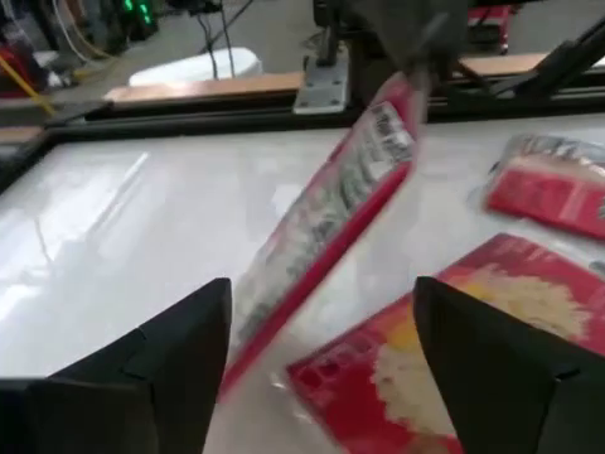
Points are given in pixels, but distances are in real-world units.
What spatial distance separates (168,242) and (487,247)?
217 millimetres

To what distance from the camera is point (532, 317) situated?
199 millimetres

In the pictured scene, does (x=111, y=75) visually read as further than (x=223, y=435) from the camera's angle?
Yes

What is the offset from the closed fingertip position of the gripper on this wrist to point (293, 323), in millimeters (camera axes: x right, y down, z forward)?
(-12, 35, 123)

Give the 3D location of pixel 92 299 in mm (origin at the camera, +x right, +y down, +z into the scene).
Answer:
(-139, 48, 265)

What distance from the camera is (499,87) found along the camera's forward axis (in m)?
0.378

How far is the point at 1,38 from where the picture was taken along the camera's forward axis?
365.0cm

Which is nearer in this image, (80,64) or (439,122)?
(439,122)

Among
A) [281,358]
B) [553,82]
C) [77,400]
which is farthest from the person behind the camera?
[553,82]

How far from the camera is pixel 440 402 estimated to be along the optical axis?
6.83 inches

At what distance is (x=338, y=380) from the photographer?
0.189 meters

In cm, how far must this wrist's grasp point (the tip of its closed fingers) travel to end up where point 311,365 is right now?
9.9

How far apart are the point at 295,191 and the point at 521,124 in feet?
0.702

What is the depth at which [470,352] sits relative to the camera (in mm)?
80

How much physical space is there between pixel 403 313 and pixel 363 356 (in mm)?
33

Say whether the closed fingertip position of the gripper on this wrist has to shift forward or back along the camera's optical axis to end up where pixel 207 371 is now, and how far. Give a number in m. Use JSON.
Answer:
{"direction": "back", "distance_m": 0.029}

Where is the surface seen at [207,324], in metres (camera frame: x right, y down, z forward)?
(-0.019, 0.020, 0.081)

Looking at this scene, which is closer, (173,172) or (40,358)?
(40,358)

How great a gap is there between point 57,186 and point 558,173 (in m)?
0.427

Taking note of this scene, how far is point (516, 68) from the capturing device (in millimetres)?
431

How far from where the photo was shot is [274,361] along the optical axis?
0.704 ft

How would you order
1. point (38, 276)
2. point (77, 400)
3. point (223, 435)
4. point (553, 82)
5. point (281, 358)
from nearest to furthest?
point (77, 400), point (223, 435), point (281, 358), point (38, 276), point (553, 82)

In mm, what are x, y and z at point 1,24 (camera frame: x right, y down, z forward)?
(-2723, -1832, 3594)

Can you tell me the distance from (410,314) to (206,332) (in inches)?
6.01

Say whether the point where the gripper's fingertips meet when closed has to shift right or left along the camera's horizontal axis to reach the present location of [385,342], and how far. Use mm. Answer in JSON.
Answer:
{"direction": "right", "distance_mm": 34}

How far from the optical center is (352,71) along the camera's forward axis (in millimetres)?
414

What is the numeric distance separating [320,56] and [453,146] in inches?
9.44
